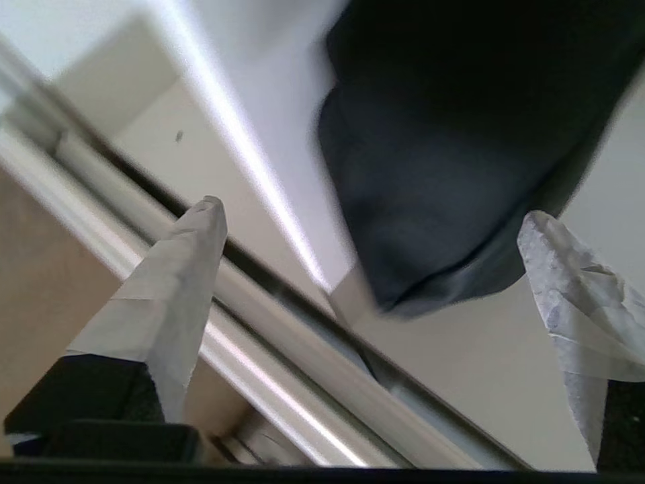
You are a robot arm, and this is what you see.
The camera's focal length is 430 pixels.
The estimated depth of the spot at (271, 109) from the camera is 18.7 cm.
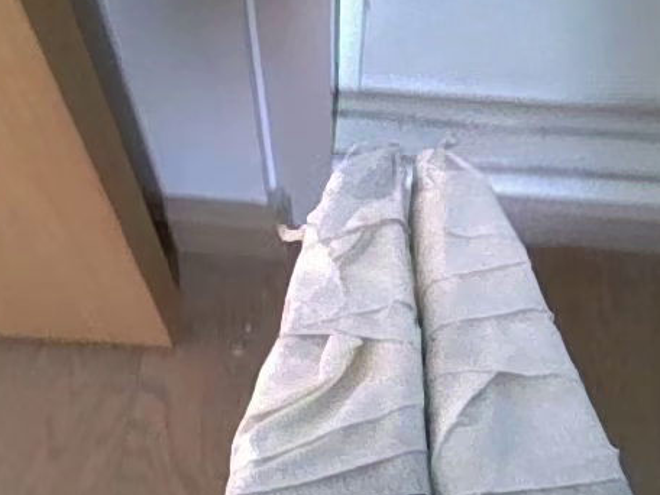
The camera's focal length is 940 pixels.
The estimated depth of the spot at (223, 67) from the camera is 58.6 cm.
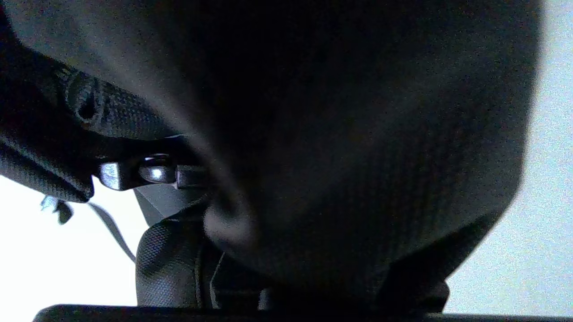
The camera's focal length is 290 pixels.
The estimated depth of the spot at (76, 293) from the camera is 29.5 cm.
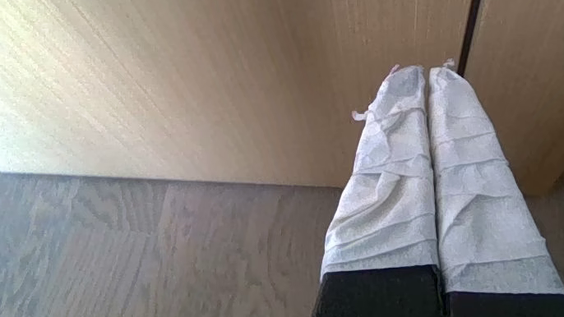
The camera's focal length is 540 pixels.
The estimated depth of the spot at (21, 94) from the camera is 61.2 cm.
